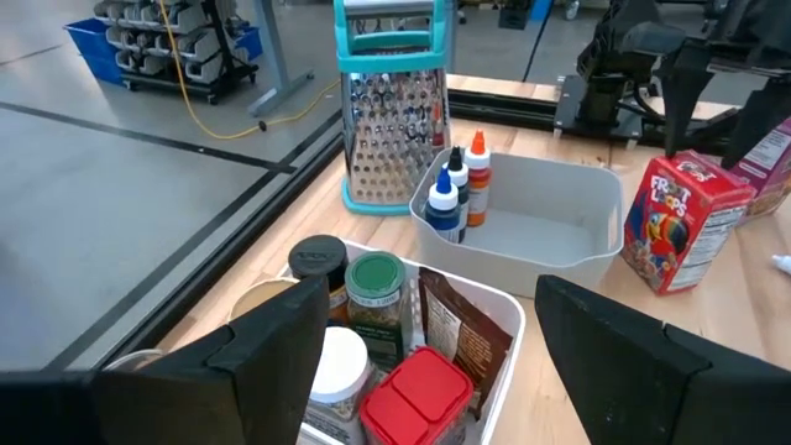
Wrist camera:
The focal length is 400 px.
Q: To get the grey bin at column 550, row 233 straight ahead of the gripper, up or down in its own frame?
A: down
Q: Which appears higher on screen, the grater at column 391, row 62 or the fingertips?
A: the grater at column 391, row 62
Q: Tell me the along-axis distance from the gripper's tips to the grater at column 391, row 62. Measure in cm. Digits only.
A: 33.8
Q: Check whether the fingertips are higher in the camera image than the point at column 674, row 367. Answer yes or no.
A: yes
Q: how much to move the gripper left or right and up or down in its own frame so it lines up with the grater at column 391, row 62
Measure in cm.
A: left: 1.9, then up: 7.3
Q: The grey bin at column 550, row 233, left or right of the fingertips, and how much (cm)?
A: right: 16.7
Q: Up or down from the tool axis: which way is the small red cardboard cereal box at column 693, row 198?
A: down
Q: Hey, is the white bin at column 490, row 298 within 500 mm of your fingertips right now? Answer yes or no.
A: yes
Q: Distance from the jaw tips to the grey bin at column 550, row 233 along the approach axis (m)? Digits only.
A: 0.343
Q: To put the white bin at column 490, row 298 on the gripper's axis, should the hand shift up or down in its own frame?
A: down
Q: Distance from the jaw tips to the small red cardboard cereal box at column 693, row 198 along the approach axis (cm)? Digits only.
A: 23.2
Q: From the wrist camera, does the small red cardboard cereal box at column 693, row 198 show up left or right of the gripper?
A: right
